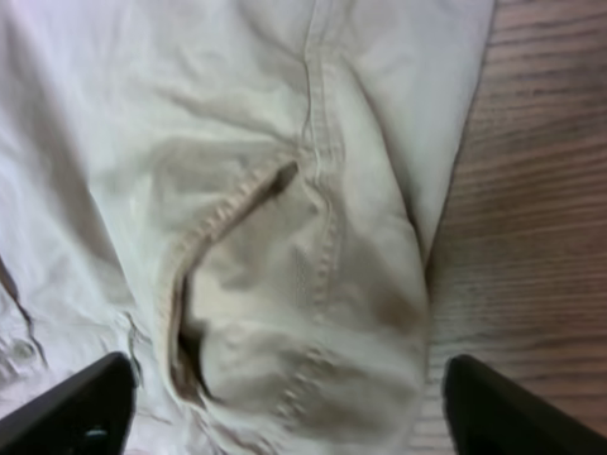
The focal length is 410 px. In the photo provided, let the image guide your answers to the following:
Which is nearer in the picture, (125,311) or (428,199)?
(428,199)

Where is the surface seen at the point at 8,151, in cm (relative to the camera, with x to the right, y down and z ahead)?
(-20.1, -5.2, 26.9)

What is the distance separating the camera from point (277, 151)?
0.204m

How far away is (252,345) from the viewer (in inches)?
7.02

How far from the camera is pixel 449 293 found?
195 millimetres

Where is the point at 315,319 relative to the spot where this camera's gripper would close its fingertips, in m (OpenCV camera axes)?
(0.008, 0.003, 0.074)

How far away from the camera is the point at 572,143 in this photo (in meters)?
0.165

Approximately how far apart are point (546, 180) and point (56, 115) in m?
0.270

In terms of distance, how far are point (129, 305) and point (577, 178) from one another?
0.822 feet

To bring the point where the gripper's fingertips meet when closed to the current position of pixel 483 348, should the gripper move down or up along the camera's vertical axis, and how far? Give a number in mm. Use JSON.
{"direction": "down", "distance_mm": 22}

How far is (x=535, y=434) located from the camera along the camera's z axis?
0.062 metres

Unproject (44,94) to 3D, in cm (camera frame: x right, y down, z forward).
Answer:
(-16.1, -8.3, 24.8)

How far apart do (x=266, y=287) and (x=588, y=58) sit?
153 millimetres

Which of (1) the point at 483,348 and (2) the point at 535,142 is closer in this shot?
(2) the point at 535,142

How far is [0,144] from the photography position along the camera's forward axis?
0.270 m

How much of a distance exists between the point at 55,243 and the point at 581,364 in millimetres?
310

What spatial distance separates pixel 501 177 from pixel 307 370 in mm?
115

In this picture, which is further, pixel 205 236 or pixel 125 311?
pixel 125 311

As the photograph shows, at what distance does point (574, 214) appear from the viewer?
0.559ft

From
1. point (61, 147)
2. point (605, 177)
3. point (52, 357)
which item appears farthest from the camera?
point (52, 357)

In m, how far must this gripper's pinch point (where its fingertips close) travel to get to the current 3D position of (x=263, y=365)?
0.087

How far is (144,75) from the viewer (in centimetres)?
22.1

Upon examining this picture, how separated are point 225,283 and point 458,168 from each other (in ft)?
0.368

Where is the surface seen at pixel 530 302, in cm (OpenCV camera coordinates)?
(10.0, 3.3, 18.4)

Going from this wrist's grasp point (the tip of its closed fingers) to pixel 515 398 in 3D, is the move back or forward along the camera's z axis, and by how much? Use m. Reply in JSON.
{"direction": "back", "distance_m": 0.024}

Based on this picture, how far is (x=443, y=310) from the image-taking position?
197 millimetres

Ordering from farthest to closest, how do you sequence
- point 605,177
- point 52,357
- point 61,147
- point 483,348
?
point 52,357 > point 61,147 > point 483,348 > point 605,177
